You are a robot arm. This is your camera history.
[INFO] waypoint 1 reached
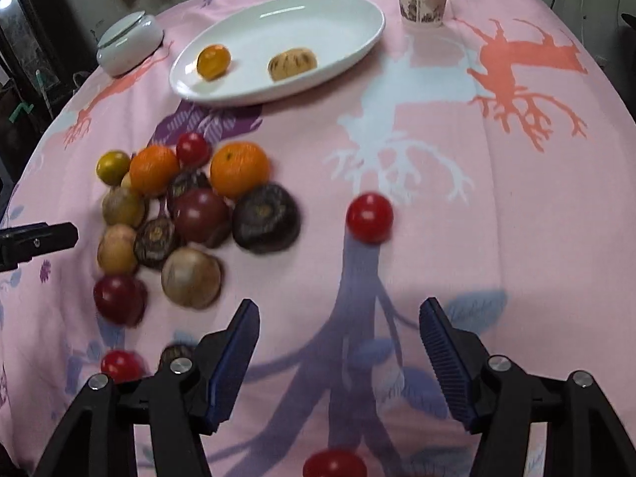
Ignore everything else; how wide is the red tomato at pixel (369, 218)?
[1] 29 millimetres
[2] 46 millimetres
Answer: 1
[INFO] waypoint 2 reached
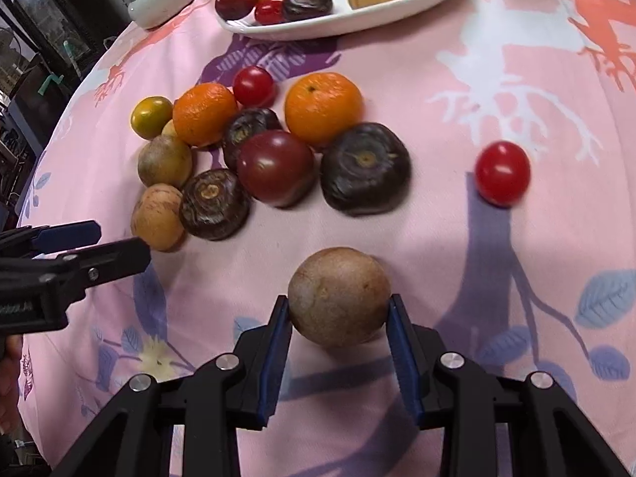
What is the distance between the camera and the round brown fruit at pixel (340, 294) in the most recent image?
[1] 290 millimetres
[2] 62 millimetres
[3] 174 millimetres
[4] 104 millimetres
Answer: 4
